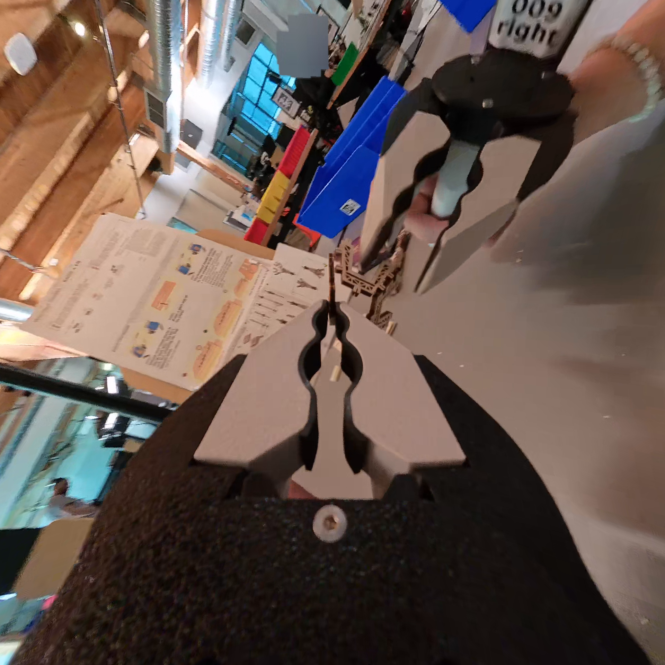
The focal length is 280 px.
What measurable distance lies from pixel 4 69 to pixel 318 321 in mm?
4151

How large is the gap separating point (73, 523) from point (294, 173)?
7.895 feet

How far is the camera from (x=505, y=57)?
0.164m

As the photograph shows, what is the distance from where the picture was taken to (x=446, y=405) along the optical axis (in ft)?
0.258

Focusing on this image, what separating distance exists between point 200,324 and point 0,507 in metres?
6.959

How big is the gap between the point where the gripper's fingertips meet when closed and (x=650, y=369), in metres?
0.178

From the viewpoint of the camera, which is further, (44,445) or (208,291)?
(44,445)

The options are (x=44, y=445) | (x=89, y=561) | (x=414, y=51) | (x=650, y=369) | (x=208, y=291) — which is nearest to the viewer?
(x=89, y=561)

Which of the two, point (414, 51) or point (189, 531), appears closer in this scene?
point (189, 531)

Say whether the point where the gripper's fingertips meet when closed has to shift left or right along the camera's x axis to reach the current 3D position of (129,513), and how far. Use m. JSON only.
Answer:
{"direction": "left", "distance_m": 0.040}

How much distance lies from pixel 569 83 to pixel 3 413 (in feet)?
24.387

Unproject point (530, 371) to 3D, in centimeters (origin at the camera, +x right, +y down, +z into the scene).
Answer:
(14.5, 2.9, 20.5)

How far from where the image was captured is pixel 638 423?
0.149 metres

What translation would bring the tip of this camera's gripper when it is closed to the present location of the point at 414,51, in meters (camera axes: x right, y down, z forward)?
(0.252, -0.851, 0.707)

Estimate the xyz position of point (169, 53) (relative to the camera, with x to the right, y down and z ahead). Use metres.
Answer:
(-2.140, -3.667, 3.672)

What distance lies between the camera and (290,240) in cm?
443.6

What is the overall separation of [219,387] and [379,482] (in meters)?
0.053

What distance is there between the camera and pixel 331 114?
3208 millimetres

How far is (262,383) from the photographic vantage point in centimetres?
8.5

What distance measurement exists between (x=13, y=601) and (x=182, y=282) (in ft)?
18.223

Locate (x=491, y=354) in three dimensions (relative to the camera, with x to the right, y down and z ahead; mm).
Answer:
(134, 18, 235)

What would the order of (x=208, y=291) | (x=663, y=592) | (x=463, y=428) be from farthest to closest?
(x=208, y=291), (x=663, y=592), (x=463, y=428)

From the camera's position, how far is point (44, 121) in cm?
331.8

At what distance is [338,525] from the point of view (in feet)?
0.170

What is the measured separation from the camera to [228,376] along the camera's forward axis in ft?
0.288

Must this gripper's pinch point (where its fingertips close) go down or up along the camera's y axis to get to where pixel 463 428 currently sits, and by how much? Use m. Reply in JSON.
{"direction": "down", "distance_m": 0.039}

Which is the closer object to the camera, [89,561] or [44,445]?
[89,561]
